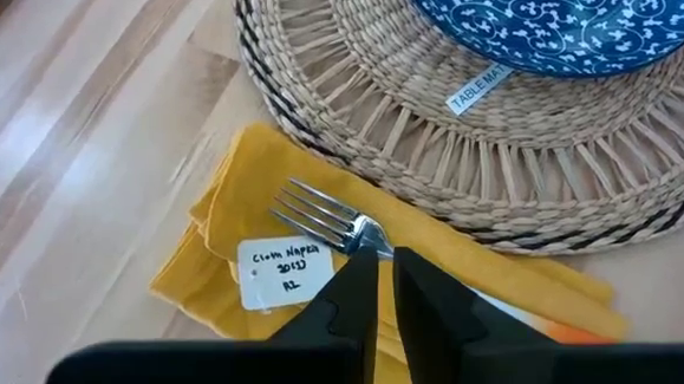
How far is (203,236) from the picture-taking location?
200mm

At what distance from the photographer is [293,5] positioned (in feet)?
0.87

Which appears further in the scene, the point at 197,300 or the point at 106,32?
the point at 106,32

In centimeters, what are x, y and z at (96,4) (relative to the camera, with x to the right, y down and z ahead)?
(-17.7, -13.5, 27.8)

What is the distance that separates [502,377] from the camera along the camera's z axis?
0.04m

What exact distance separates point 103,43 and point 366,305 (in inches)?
11.37

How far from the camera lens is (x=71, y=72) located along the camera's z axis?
0.26 m

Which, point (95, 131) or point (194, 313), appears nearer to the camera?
point (194, 313)

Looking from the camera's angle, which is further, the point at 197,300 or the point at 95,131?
the point at 95,131

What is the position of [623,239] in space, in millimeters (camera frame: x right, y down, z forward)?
(156, 26, 207)

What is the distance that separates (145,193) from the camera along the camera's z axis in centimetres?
23.6

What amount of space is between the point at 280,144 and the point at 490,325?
0.16 metres

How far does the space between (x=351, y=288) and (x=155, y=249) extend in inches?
7.35

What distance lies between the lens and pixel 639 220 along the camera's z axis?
21.0cm

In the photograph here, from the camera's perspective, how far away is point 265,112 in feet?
0.80

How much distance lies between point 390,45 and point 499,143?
95 millimetres

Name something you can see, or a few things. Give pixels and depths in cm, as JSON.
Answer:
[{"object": "yellow napkin", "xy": [267, 182], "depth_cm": 20.2}]

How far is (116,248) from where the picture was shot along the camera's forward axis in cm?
22.7
